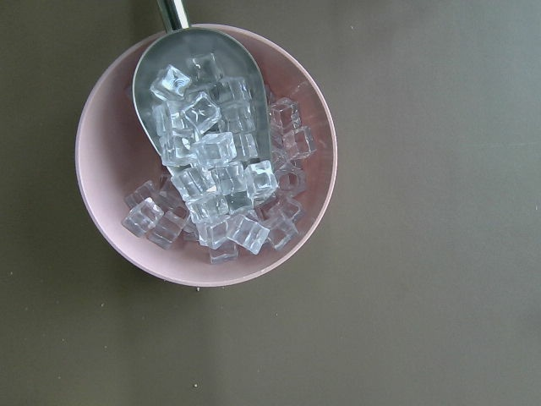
Q: How far away does the point at 237,273 sit from the point where this was shot? Give it in millimetres. No need to be exact. Number only.
A: 311
Q: How far away does the point at 233,216 sit from the point where this was shot? Give it in millimetres. No need to be exact. Number only.
A: 307
Q: How far away does the point at 319,233 sit from the point where this was shot? Give it in millimetres. No need to be exact. Number only.
A: 395
Q: How far away does the point at 349,247 sit from the point where this was shot? Give it in millimetres. No need to be exact. Number only.
A: 395
Q: How far away does the point at 494,331 sit from the point where this was shot? Give it in millimetres. No need to be exact. Number only.
A: 400
